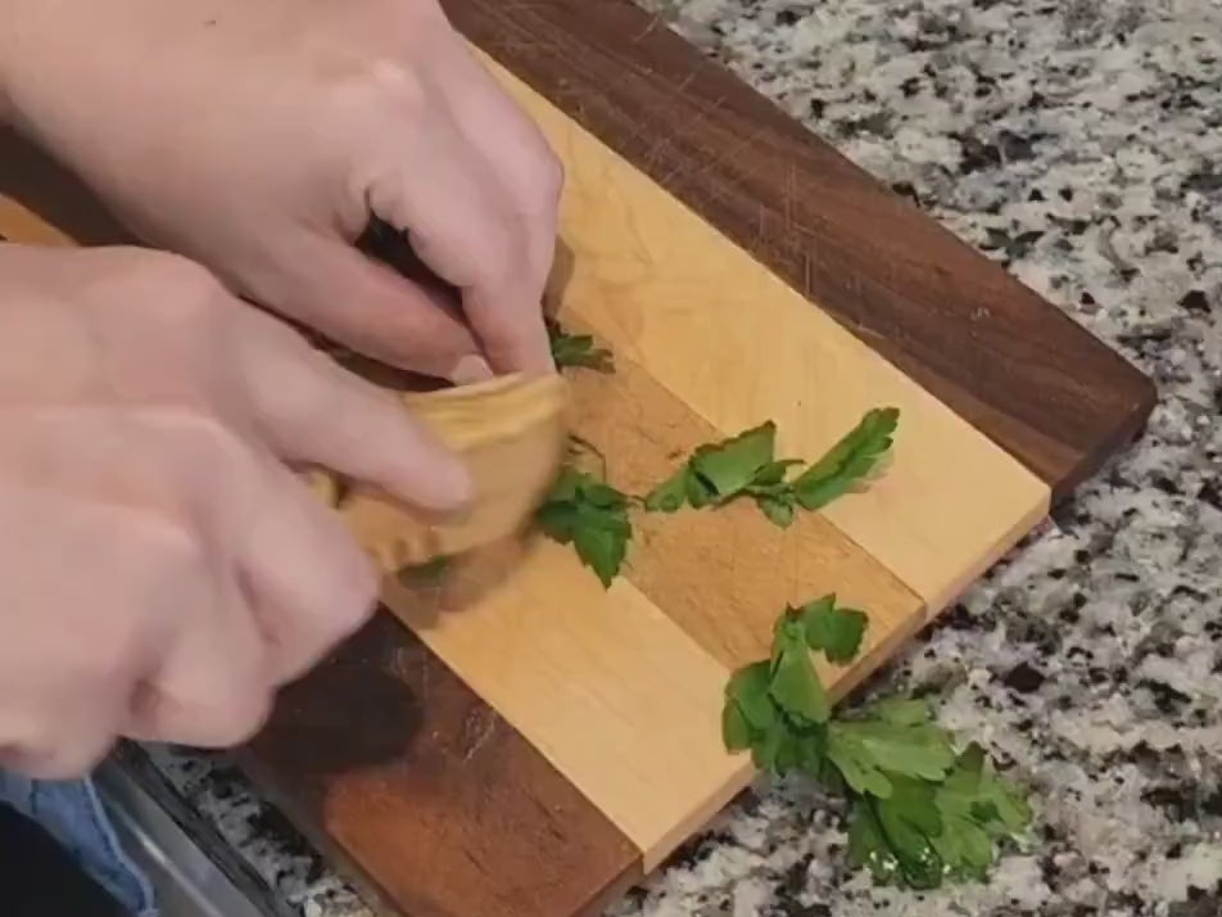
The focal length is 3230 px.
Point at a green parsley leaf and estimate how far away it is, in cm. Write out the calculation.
Location: (723, 471)
Edges: (645, 505), (774, 451)
Apparent size = √((774 − 645)² + (505 − 451)²) = 140 px
Actual size ≈ 4.1 cm
Distance = focal length × actual size / apparent size = 3230 × 4.1 / 140 = 94.6 cm
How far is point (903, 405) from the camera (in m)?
0.980
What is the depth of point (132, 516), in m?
0.773
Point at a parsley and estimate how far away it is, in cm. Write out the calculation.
Location: (872, 759)
Edges: (759, 662), (991, 861)
Apparent size = √((991 − 759)² + (861 − 662)²) = 306 px
Actual size ≈ 8.6 cm
Distance = focal length × actual size / apparent size = 3230 × 8.6 / 306 = 90.8 cm
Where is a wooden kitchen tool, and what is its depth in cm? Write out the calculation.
Location: (492, 457)
Edges: (365, 546), (565, 394)
Apparent size = √((565 − 365)² + (546 − 394)²) = 251 px
Actual size ≈ 7.0 cm
Distance = focal length × actual size / apparent size = 3230 × 7.0 / 251 = 90.1 cm
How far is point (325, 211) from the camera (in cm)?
90.2
